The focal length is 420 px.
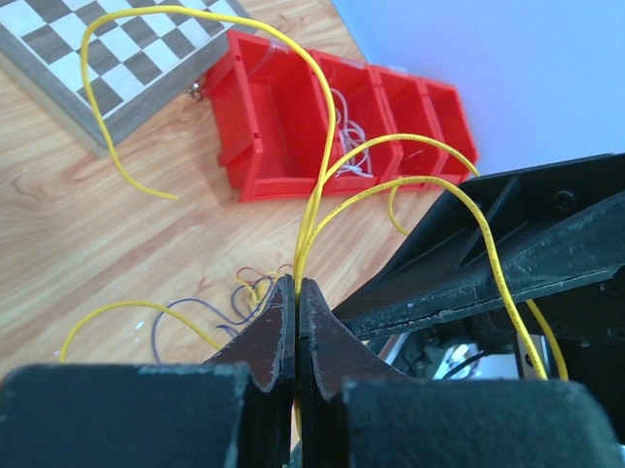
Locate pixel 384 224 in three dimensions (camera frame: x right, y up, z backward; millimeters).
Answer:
(111, 14, -661)

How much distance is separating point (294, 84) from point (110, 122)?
242 mm

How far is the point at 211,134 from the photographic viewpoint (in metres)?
0.495

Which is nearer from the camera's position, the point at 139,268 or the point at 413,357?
the point at 139,268

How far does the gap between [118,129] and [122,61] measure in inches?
3.00

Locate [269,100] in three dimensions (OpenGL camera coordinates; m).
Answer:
(-0.059, 0.179, -0.568)

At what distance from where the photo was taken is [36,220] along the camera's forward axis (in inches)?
13.91

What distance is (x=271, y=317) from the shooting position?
0.339 ft

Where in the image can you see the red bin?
(263,122)

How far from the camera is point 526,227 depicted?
13.4 cm

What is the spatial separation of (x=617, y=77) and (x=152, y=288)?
716 mm

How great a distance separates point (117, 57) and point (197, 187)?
15.1 cm

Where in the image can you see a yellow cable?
(332, 146)

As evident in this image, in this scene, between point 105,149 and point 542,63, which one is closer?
point 105,149

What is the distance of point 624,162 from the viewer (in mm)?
116

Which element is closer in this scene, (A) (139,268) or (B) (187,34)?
(A) (139,268)

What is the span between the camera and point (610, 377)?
148 millimetres

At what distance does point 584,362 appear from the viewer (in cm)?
15.4

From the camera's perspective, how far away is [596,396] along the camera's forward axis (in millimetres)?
153
